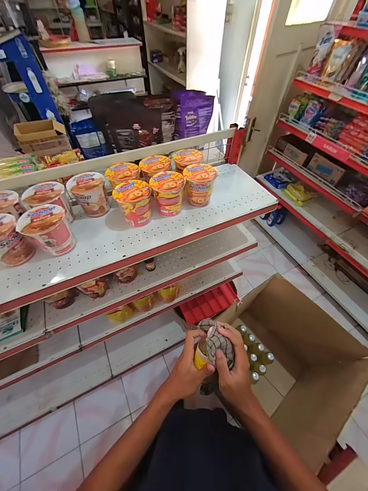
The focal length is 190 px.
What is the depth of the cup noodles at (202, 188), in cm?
66.4
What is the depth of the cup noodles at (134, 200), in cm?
60.4
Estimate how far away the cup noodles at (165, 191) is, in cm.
63.9
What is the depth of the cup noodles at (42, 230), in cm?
53.6
